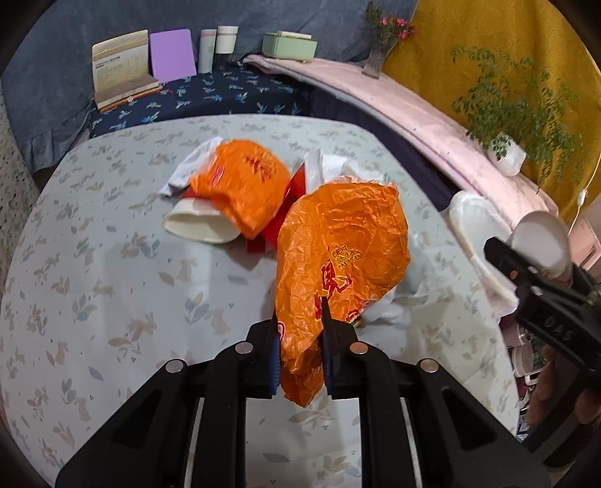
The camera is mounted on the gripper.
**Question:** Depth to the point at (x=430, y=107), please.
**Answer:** 0.832 meters or so.

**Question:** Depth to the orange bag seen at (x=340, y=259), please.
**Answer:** 0.126 meters or so.

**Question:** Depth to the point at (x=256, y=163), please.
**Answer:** 0.198 meters or so.

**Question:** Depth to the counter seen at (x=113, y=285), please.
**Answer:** 0.161 meters or so.

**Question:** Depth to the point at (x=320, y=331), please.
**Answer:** 0.094 meters or so.

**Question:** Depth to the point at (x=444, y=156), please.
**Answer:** 0.439 meters or so.

